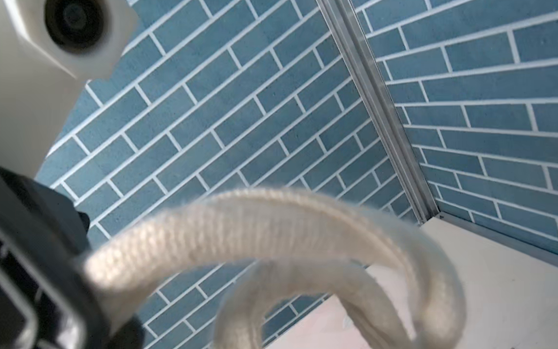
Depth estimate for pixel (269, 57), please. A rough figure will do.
Around 60 cm
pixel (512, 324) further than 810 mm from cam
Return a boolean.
False
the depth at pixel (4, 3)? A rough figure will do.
Around 9 cm
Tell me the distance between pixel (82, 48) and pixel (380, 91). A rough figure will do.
Around 60 cm
